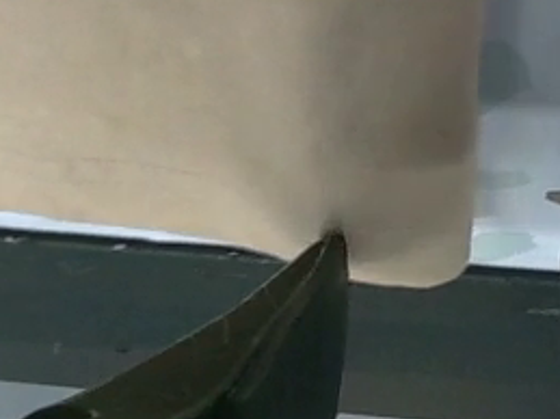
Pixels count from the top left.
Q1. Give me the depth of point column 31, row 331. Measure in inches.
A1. That's 10.4 in.

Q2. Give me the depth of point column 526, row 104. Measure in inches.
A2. That's 5.0 in.

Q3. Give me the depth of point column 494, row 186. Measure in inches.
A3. That's 6.0 in.

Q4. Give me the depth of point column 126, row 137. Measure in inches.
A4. That's 6.3 in.

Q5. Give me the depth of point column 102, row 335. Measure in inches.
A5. That's 10.1 in.

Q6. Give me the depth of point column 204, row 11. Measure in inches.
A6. That's 4.8 in.

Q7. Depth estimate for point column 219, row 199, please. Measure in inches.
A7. It's about 6.5 in away.

